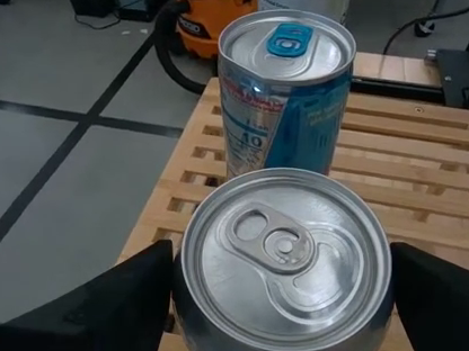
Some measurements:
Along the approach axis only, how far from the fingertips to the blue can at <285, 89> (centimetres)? 3.3 centimetres.
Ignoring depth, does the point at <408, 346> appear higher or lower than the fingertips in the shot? Lower.
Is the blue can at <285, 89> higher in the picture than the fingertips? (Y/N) Y.
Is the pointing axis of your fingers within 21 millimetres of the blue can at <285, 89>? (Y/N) N.
